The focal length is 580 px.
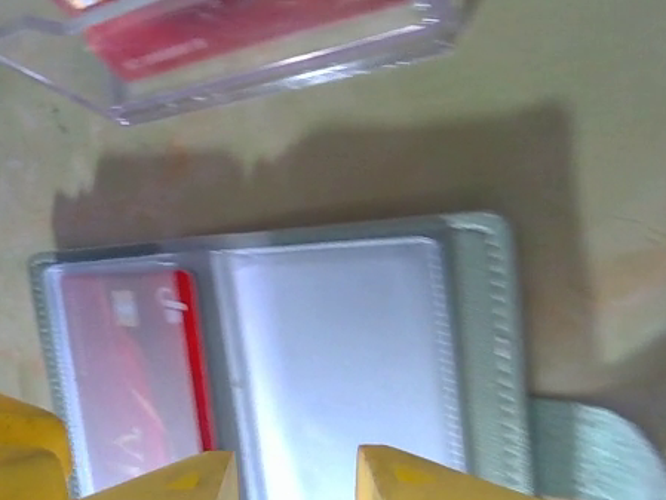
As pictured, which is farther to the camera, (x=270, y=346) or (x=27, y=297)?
(x=27, y=297)

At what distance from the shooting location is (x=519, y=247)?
125mm

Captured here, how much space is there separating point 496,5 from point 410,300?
0.210 feet

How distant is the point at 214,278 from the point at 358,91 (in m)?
0.061

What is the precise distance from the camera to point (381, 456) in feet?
0.283

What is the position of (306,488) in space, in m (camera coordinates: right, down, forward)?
(-0.007, 0.063, 0.151)

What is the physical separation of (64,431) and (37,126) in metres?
0.113

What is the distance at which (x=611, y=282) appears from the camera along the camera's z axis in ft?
0.387

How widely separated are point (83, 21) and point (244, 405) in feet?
0.335

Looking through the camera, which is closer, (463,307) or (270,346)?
(463,307)

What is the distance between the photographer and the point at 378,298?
134 millimetres

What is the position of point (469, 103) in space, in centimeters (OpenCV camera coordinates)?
(2.9, -3.1, 12.5)

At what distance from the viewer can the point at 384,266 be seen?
132 mm

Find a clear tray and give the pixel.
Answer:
(282, 77)

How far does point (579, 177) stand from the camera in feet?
0.386

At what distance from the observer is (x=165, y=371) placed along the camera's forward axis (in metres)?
0.162

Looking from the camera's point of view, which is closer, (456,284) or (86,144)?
(456,284)

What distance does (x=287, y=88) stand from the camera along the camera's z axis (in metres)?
0.144
